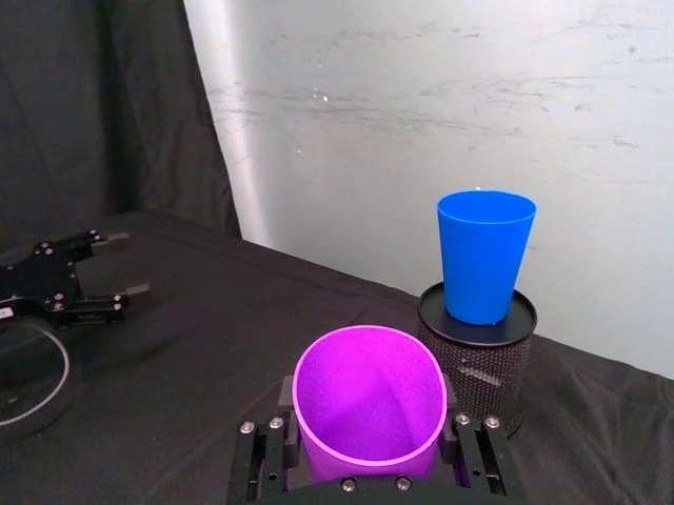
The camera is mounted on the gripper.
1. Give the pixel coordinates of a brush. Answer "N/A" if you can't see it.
N/A
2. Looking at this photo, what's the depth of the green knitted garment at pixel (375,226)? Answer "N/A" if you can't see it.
N/A
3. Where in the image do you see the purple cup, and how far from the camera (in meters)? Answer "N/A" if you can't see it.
(369,405), 0.171 meters
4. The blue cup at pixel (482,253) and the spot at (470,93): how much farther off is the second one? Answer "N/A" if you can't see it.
0.388 meters
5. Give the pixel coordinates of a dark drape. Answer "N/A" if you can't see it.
(95,105)
